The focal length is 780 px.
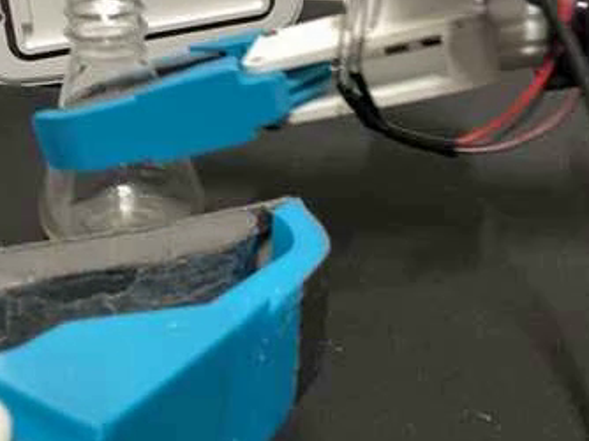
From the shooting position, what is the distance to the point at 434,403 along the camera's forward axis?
0.967 feet

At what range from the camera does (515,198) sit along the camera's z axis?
414mm

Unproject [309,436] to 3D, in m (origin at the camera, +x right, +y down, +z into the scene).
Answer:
(0.004, 0.072, 0.280)

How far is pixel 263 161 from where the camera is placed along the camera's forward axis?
455 mm

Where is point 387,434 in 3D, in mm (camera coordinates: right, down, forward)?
(30, 71, 281)

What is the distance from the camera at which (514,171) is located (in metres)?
0.437

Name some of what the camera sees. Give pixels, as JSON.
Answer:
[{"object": "flask", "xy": [104, 18]}]

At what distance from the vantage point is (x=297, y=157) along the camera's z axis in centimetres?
45.6

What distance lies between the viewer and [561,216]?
0.401 m

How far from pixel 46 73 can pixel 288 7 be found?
0.655 ft

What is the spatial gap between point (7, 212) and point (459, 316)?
0.764 ft

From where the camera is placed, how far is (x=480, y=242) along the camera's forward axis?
38.0 centimetres

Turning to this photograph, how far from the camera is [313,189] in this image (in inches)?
16.69
